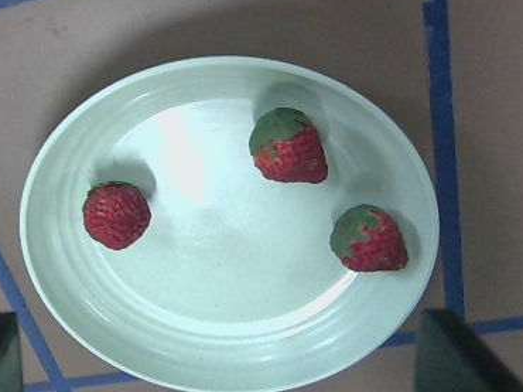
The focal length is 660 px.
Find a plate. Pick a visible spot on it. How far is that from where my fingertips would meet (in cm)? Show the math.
Where the fingertips would meet: at (217, 325), depth ≈ 15.9 cm
Plate: at (232, 300), depth ≈ 35.4 cm
Ahead = object depth − fingertip depth = 35.4 − 15.9 = 19.5 cm
Right of the fingertips ≈ 2.2 cm
Down from the fingertips ≈ 3.4 cm
Straight-line distance = √(ahead² + right² + down²) = √(19.5² + 2.2² + 3.4²) = 19.9 cm
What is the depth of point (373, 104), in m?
0.296
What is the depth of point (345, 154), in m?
0.302
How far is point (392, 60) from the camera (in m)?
0.284
